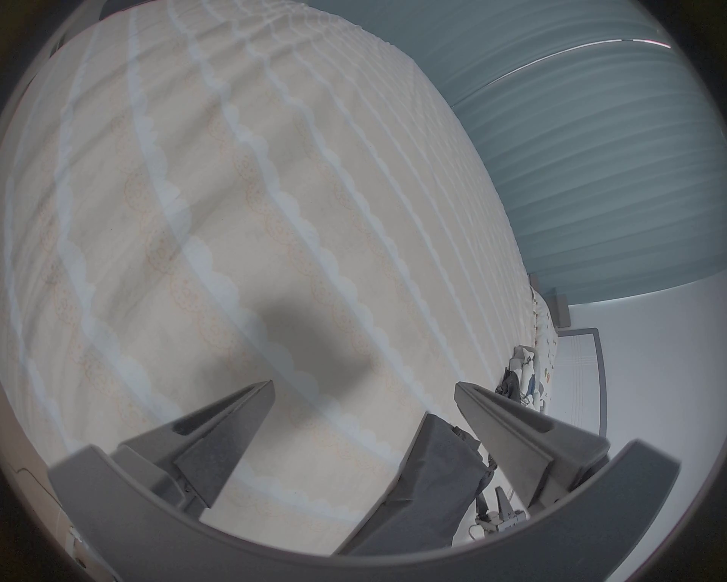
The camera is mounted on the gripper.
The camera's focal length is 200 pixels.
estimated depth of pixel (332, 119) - 7 in
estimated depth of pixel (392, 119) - 11 in
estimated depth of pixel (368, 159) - 8 in
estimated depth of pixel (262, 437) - 4 in
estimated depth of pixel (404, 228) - 9 in
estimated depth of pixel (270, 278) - 5 in
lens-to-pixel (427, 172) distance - 12 in
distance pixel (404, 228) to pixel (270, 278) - 7 in
